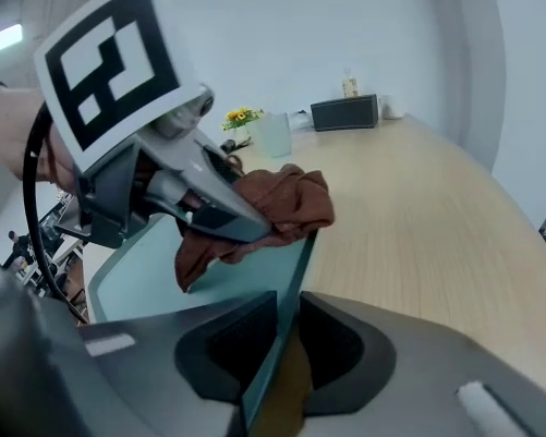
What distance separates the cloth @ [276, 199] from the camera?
approximately 15.3 centimeters
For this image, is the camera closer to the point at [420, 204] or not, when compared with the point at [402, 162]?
yes
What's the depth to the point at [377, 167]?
approximately 22.3 centimeters
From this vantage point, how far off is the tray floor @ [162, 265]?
approximately 19.2 centimeters
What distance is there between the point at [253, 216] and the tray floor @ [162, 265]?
approximately 15.3 centimeters
